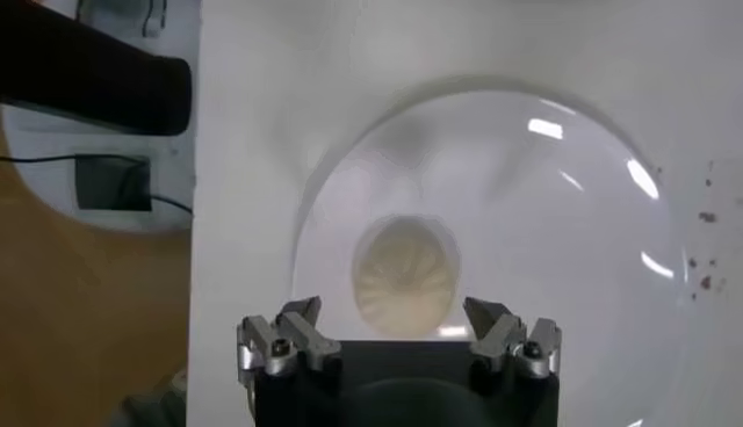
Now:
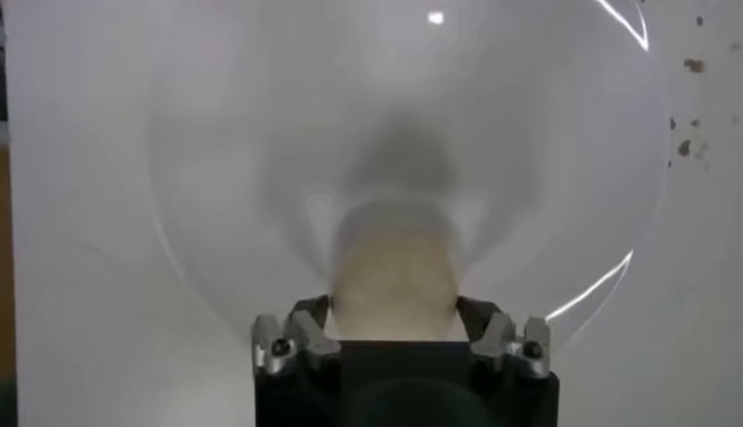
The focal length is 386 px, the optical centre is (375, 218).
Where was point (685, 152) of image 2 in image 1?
[707, 286]
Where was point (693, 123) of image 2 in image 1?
[711, 262]
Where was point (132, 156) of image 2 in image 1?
[274, 295]
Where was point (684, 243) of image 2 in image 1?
[713, 360]
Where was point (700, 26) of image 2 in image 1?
[709, 186]
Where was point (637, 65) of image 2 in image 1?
[660, 222]
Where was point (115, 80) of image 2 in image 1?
[264, 240]
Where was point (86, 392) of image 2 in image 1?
out of view
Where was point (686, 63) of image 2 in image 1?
[701, 215]
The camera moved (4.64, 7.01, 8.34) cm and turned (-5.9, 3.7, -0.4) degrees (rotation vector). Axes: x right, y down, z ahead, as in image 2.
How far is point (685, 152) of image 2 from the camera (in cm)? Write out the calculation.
Same point in image 1: (707, 286)
Lens distortion: small
Without the rotation = (707, 286) rotated by (5.9, -3.7, 0.4) degrees = (662, 245)
Disparity in y = 245 - 152 = 93 px
Pixels from centre = 245 - 218 = 27 px
Depth = (focal length * move down - pixels from centre * move ahead) / disparity = (386 * 7.01 - 27 * 8.34) / 93 = (2705.86 - 225.18) / 93 = 2480.68 / 93 = 26.7 cm
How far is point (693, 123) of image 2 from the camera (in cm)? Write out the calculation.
Same point in image 1: (711, 262)
Lens distortion: small
Without the rotation = (711, 262) rotated by (5.9, -3.7, 0.4) degrees = (667, 223)
Disparity in y = 223 - 123 = 100 px
Pixels from centre = 223 - 218 = 5 px
Depth = (focal length * move down - pixels from centre * move ahead) / disparity = (386 * 7.01 - 5 * 8.34) / 100 = (2705.86 - 41.7) / 100 = 2664.16 / 100 = 26.6 cm
